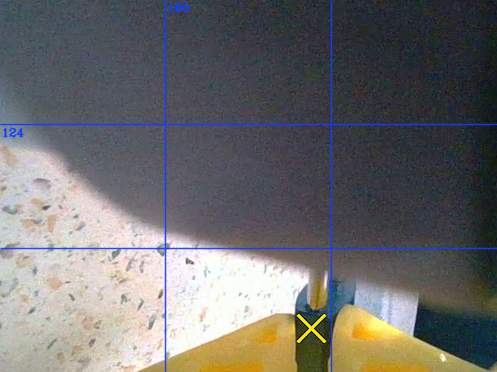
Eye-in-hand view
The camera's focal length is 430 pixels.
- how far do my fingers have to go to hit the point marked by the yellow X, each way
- Right 0 mm, up 10 mm, back 8 mm
